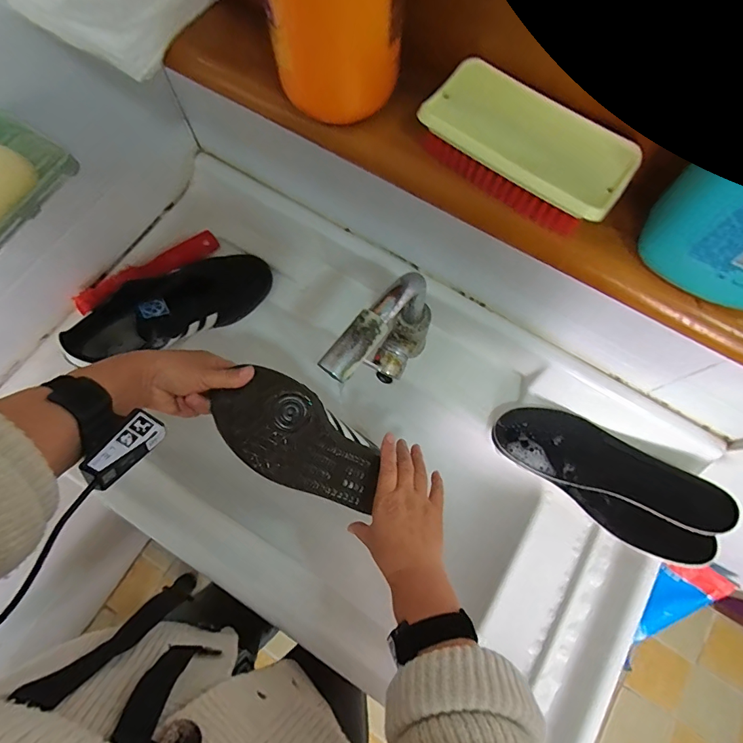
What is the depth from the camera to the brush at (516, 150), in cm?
27.8
